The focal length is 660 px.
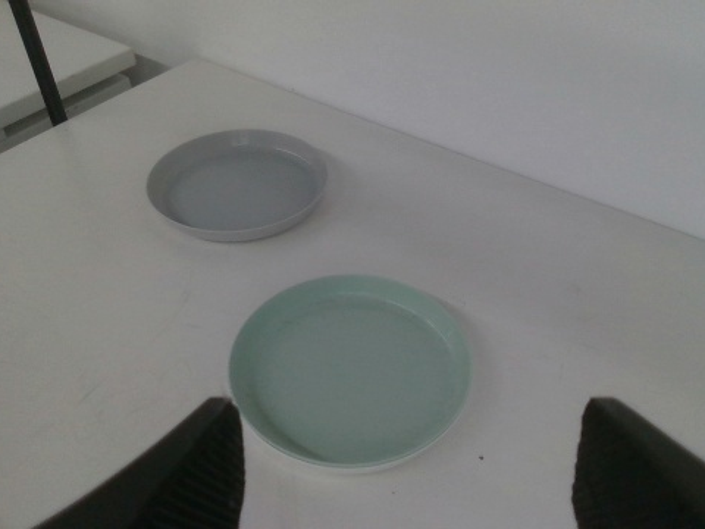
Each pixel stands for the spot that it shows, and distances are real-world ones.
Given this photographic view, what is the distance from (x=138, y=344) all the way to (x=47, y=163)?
315mm

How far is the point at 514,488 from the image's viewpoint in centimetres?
45.0

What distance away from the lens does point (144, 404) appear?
1.664ft

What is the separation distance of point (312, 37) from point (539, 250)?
385 mm

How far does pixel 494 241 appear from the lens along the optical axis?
0.644 meters

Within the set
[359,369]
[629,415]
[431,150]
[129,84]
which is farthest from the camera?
[129,84]

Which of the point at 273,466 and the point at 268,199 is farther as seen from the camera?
the point at 268,199

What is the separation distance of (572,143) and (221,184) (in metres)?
0.369

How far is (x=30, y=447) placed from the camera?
481 millimetres

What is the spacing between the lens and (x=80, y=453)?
477mm

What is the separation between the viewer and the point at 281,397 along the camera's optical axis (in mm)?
506

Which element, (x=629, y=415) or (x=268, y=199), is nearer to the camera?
(x=629, y=415)

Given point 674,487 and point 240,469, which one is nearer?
point 674,487

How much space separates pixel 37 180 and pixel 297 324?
368 millimetres

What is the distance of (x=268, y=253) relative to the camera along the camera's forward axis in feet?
2.085

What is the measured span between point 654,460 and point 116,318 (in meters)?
0.542

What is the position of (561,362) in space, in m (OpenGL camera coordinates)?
(0.168, -0.079, -0.530)

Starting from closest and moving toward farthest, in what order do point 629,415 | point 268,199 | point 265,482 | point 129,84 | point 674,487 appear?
point 674,487 < point 629,415 < point 265,482 < point 268,199 < point 129,84

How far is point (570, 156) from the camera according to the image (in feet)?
2.243

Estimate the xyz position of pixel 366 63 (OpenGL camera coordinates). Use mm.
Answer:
(16, 234, -776)

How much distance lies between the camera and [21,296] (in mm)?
596

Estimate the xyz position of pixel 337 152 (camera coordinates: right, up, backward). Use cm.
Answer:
(-1.8, 12.9, -76.5)

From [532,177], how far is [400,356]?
30.1cm
